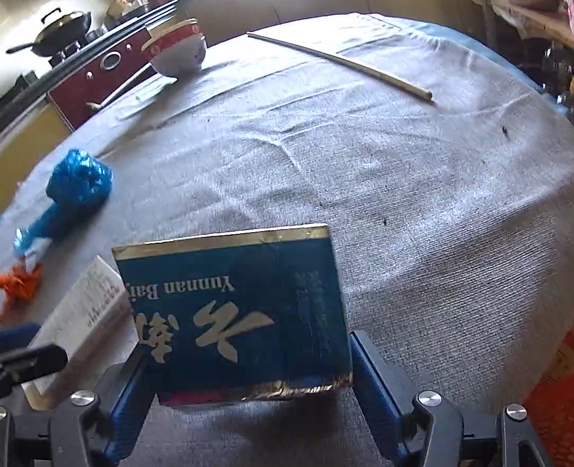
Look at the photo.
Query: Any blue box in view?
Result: yes
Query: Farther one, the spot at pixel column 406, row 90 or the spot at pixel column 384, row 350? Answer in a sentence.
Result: In terms of distance to the camera, between the spot at pixel column 406, row 90 and the spot at pixel column 384, row 350 the larger belongs to the spot at pixel column 406, row 90.
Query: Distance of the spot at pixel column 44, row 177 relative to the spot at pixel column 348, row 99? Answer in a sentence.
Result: The distance separating the spot at pixel column 348, row 99 and the spot at pixel column 44, row 177 is roughly 55.8 cm.
